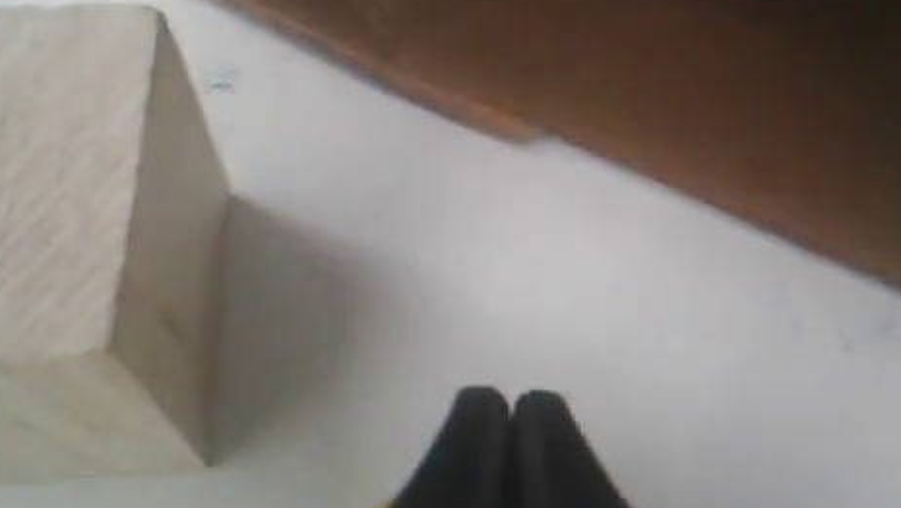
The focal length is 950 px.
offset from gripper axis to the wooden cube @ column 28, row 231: 7 cm left, 2 cm up
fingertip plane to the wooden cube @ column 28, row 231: 3 cm
